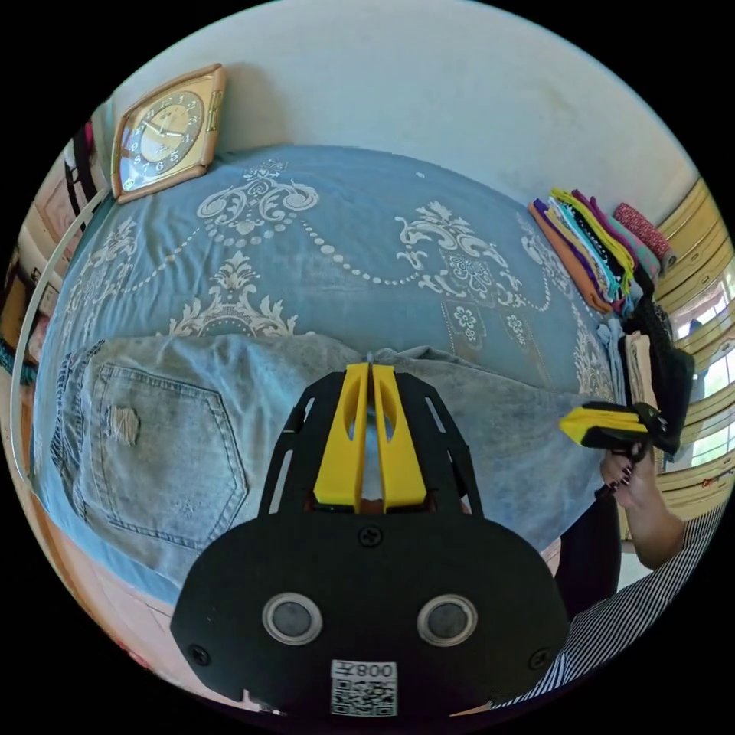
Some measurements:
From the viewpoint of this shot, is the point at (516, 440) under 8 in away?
no

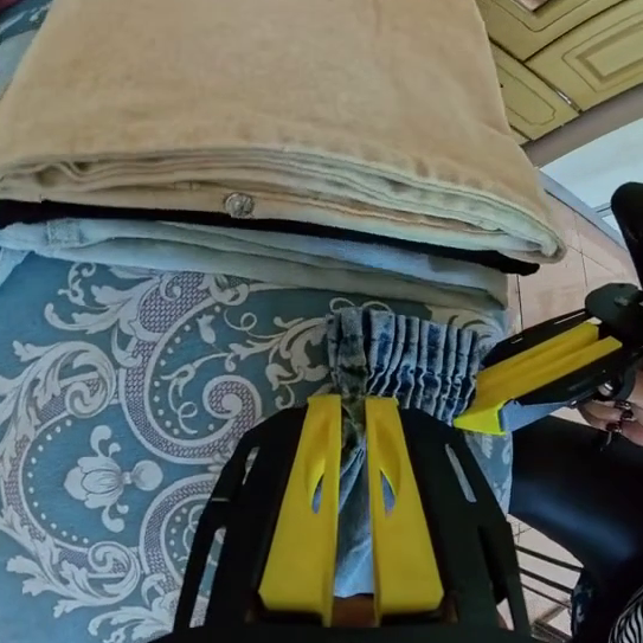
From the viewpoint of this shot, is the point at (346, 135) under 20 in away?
yes

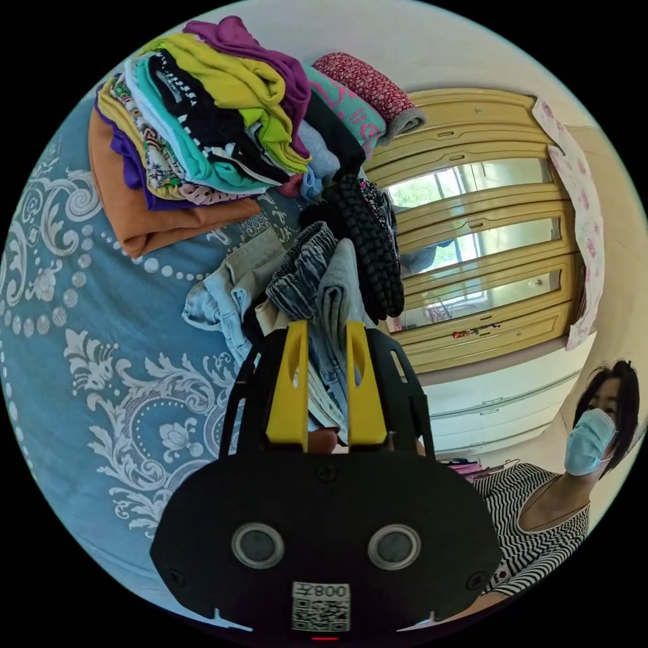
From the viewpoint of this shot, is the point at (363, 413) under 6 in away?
yes

